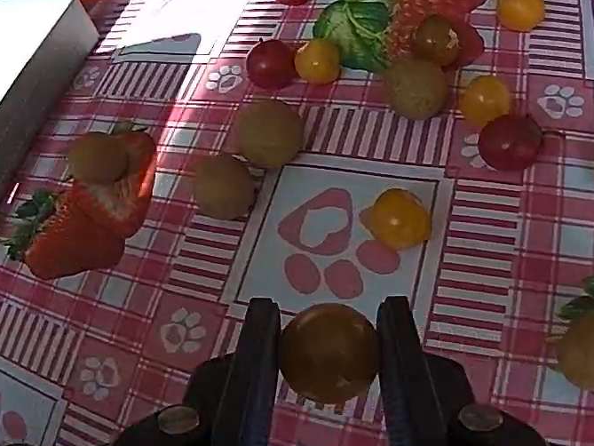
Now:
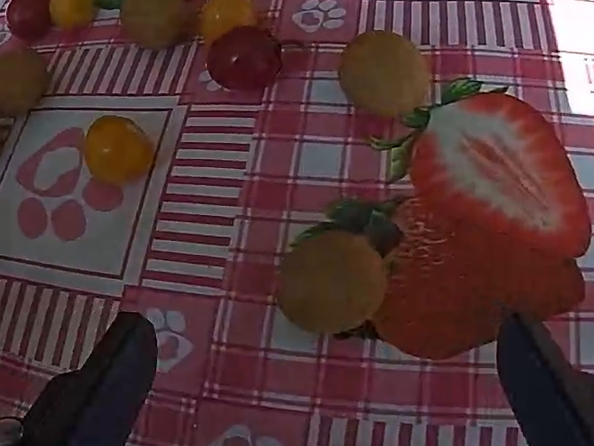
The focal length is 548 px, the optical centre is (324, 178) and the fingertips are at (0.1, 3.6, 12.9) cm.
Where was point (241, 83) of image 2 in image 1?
[505, 165]
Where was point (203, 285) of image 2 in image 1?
[484, 346]
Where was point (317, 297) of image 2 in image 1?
out of view
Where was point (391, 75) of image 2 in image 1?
out of view
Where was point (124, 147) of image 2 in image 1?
[411, 219]
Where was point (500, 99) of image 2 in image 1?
out of view
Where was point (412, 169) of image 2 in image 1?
out of view
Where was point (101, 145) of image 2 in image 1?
[389, 216]
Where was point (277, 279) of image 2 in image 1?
[551, 345]
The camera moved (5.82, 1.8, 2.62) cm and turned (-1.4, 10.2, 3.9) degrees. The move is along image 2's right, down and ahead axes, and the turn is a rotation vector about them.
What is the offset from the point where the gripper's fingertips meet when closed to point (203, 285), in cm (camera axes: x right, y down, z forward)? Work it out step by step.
Match in image 1: (484, 346)
Lens distortion: too large to triangulate
Depth by eye ≈ 14.7 cm
Right of the camera = (x - centre x) * depth / focal length = (203 - 324) * 14.7 / 548 = -3.2 cm
Down from the camera = (y - centre y) * depth / focal length = (285 - 178) * 14.7 / 548 = 2.9 cm
Offset = (right, down, depth) - fingertips = (-3.2, 2.9, 14.7) - (0.1, 3.6, 12.9) = (-3.3, -0.7, 1.8) cm
Would closing now pinch that exact spot? no
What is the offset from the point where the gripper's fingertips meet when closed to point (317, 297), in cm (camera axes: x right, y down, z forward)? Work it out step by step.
Match in image 1: out of view, so can't triangulate
Depth by eye ≈ 12.3 cm
Right of the camera = (x - centre x) * depth / focal length = (317 - 324) * 12.3 / 548 = -0.2 cm
Down from the camera = (y - centre y) * depth / focal length = (297 - 178) * 12.3 / 548 = 2.7 cm
Offset = (right, down, depth) - fingertips = (-0.2, 2.7, 12.3) - (0.1, 3.6, 12.9) = (-0.3, -0.9, -0.6) cm
Would closing now pinch that exact spot? maybe
